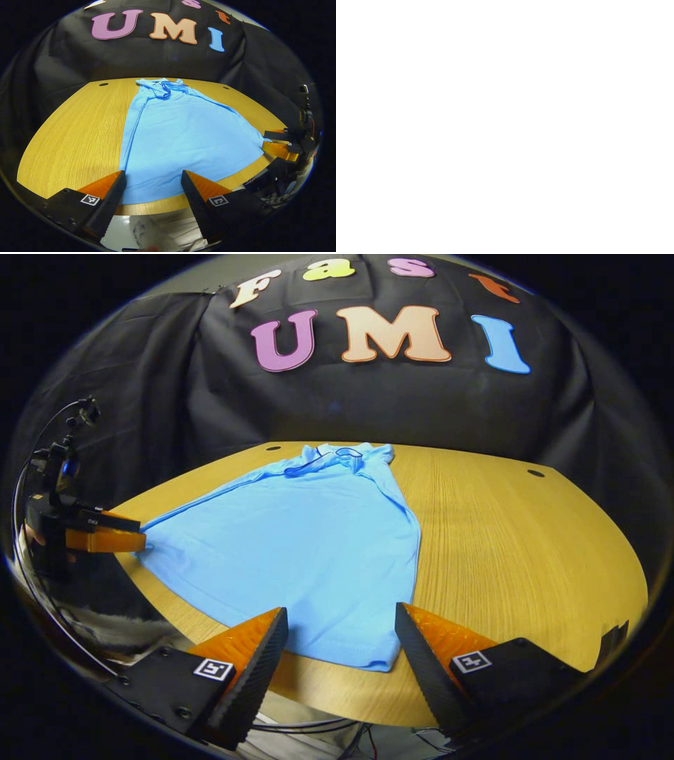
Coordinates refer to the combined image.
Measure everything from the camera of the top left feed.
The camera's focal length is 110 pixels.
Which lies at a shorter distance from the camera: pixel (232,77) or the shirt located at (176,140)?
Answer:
Between pixel (232,77) and the shirt located at (176,140), the one that comes first in depth is the shirt located at (176,140).
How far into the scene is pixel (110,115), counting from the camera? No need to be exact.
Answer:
The distance from the camera to pixel (110,115) is 26 cm.
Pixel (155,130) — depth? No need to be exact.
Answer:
Pixel (155,130) has a depth from the camera of 23 cm.
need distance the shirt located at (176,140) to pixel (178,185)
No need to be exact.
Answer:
Taking depth into account, the shirt located at (176,140) and pixel (178,185) are 10 cm apart.
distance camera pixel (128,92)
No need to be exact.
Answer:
The z-distance from the camera to pixel (128,92) is 41 cm.
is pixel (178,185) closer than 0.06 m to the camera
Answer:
nope
